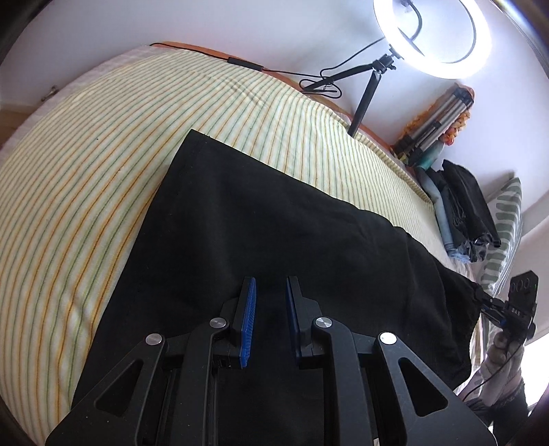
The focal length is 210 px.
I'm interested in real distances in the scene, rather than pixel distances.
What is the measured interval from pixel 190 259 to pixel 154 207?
4.0cm

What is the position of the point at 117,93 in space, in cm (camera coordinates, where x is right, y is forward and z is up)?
(-16.7, 15.0, 14.7)

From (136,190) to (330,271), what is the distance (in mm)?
150

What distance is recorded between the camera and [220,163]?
153 millimetres

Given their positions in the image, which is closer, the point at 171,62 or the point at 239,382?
the point at 239,382

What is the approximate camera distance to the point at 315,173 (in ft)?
0.728

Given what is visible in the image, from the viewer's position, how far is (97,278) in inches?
3.39

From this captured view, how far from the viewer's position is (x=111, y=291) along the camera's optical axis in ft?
0.287

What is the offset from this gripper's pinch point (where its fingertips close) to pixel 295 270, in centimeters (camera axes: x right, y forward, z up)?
(1.6, 1.5, 0.6)

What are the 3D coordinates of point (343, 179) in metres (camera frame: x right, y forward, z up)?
(0.087, 0.246, 0.061)

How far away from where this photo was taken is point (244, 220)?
0.470ft

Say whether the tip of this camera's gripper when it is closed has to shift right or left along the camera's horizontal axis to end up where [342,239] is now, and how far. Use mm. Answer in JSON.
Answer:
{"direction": "right", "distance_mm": 58}

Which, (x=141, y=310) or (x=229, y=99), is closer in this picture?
(x=141, y=310)

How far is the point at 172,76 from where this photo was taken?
0.200m

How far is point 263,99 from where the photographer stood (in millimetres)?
256

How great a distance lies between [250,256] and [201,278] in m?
0.035

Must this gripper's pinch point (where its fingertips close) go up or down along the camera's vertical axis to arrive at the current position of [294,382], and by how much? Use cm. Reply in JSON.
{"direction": "down", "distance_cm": 6.5}

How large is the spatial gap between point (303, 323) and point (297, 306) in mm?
11

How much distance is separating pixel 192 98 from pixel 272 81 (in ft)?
0.605

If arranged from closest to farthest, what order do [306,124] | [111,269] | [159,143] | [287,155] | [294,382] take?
[111,269] → [294,382] → [159,143] → [287,155] → [306,124]

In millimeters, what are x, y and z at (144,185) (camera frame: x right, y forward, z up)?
(-86, 125, 30)

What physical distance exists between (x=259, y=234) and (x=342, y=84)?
1.419ft

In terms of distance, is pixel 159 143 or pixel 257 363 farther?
pixel 159 143

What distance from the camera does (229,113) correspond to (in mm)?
206

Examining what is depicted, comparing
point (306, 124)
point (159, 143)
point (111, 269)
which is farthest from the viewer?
point (306, 124)

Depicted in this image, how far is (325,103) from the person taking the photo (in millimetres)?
392

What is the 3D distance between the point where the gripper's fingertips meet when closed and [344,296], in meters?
0.065
